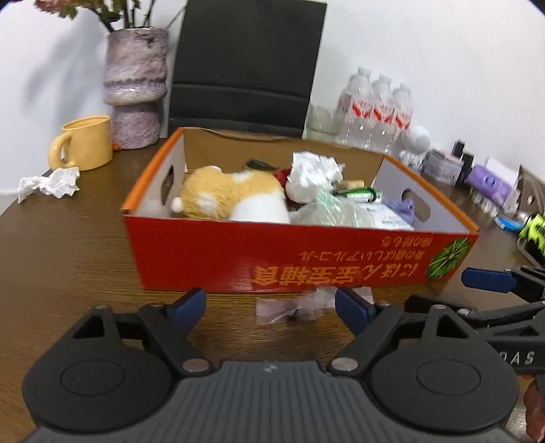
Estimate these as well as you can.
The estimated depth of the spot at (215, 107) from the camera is 16.2in.
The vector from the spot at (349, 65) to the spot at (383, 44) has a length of 4.6in.
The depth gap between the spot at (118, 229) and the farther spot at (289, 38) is 4.9in.
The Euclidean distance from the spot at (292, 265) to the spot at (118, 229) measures 7.3in.
